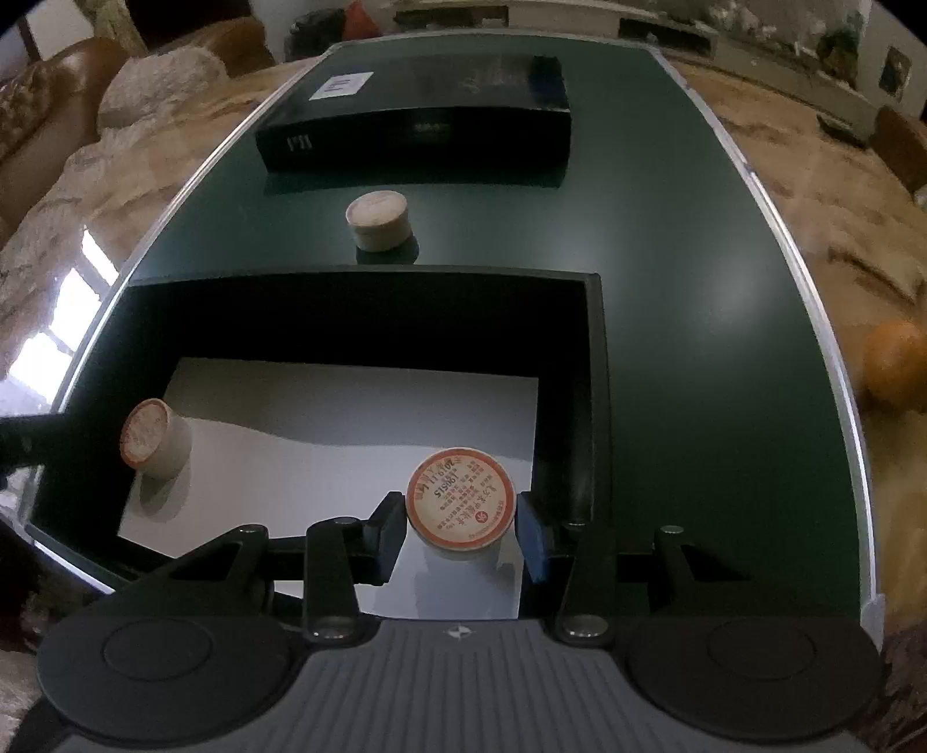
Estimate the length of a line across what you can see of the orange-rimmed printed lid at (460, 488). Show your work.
True size ≈ 3.6 cm
Endpoints: (460, 448), (460, 552)
Size in pixels = 552 − 448 = 104 px
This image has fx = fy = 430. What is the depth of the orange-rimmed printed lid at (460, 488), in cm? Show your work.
Depth = focal length × true size / size in pixels = 430 × 3.6 / 104 = 14.9 cm
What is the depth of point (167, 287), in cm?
18.9
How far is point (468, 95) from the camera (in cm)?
28.0
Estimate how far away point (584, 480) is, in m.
0.14
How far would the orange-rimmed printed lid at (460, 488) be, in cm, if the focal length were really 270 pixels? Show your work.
Depth = focal length × true size / size in pixels = 270 × 3.6 / 104 = 9.3 cm
